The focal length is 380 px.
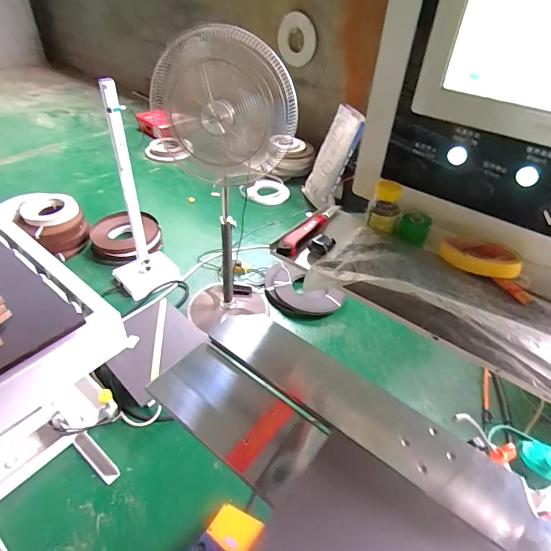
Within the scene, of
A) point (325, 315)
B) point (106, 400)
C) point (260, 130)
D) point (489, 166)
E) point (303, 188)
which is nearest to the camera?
point (489, 166)

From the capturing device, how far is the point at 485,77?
60.9cm

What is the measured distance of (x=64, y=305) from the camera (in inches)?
36.38

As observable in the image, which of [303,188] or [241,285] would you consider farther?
[303,188]

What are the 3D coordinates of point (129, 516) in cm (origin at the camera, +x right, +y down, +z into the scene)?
(-50.1, 82.4, 131.5)

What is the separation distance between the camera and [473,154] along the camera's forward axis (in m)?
0.659

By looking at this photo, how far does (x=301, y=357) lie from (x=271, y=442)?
0.624 ft

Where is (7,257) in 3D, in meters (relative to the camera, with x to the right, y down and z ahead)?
(-0.731, -0.049, 1.047)

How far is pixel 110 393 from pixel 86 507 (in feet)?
1.255

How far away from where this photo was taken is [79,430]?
1447mm

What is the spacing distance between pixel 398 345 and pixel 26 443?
1.576 metres

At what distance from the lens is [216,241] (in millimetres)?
2393

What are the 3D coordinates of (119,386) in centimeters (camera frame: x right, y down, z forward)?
(-61.6, 43.9, 151.5)

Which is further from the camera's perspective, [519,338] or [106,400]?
[106,400]

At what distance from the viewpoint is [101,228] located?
2192 millimetres

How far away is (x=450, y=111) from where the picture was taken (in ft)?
2.154

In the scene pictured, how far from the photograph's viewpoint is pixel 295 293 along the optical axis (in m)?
2.114

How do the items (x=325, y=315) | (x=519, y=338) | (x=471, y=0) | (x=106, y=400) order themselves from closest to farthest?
(x=519, y=338) < (x=471, y=0) < (x=106, y=400) < (x=325, y=315)

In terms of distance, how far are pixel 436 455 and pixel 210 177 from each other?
44.27 inches

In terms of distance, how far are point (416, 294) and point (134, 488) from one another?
4.295 ft

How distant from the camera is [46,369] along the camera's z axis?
0.877 m

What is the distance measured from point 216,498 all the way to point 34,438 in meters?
0.707

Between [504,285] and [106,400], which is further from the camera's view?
[106,400]
